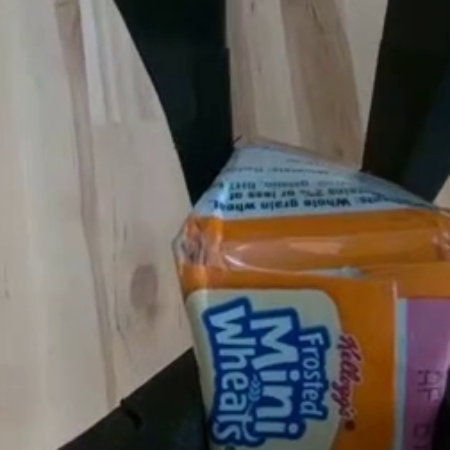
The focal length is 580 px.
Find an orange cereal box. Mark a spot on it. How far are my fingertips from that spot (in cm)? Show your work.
Where the fingertips would meet: pixel (311, 353), depth ≈ 10.9 cm
Orange cereal box: pixel (325, 263), depth ≈ 7.4 cm
Forward = object depth − fingertip depth = 7.4 − 10.9 = -3.5 cm
Right of the fingertips ≈ -0.2 cm
Down from the fingertips ≈ -1.7 cm
Distance = √(forward² + right² + down²) = √((-3.5)² + (-0.2)² + (-1.7)²) = 3.9 cm
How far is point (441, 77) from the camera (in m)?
0.10
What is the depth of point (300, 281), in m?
0.07
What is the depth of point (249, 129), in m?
0.38
